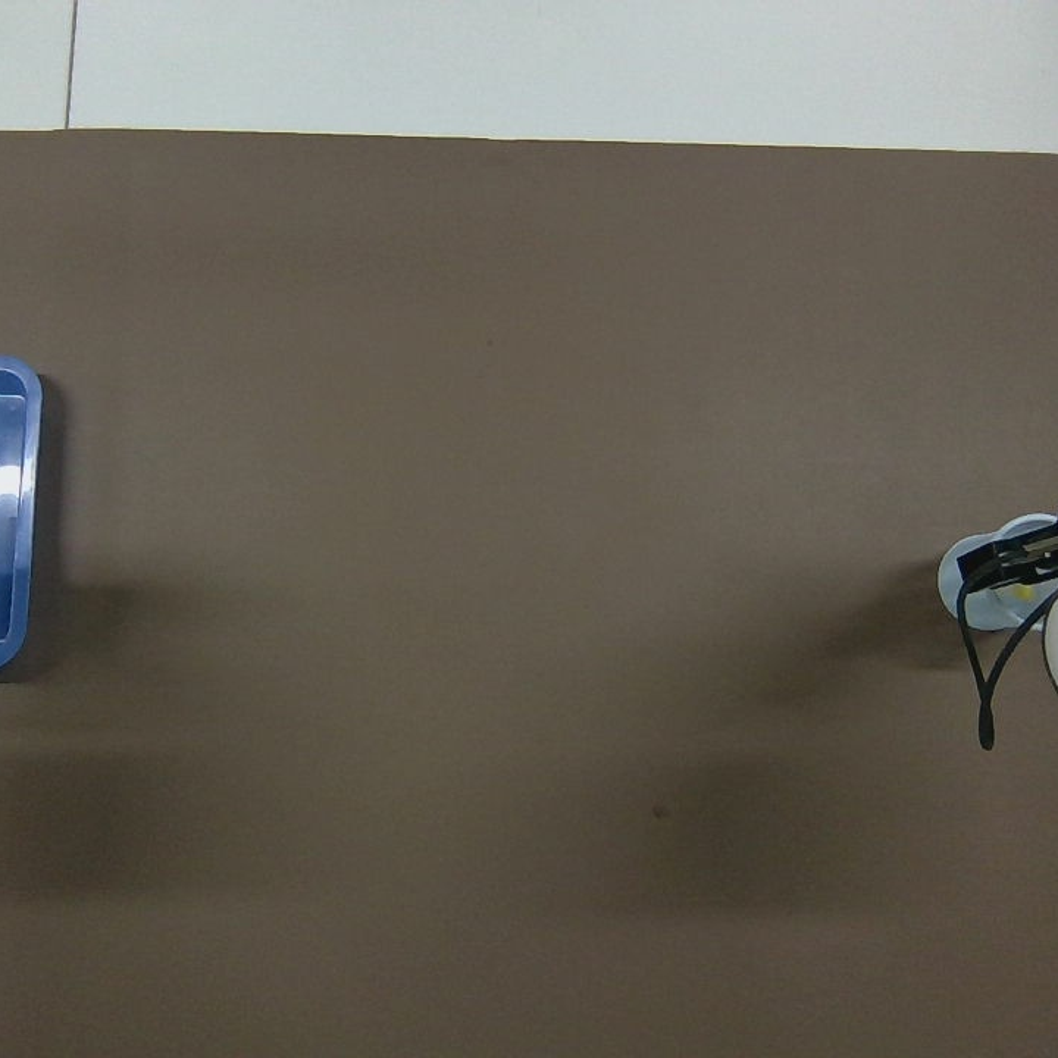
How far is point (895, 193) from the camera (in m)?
0.93
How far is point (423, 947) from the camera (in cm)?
82.9
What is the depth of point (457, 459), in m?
0.89
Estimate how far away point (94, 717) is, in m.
0.85
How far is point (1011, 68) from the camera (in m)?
0.95
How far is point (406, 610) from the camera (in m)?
0.87
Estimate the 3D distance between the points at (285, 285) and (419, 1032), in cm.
65.3
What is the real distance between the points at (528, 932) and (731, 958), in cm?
16.9
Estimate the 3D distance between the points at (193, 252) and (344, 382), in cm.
19.0
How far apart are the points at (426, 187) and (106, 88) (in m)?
0.31
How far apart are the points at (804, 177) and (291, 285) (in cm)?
48.4
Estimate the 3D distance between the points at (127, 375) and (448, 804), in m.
0.47
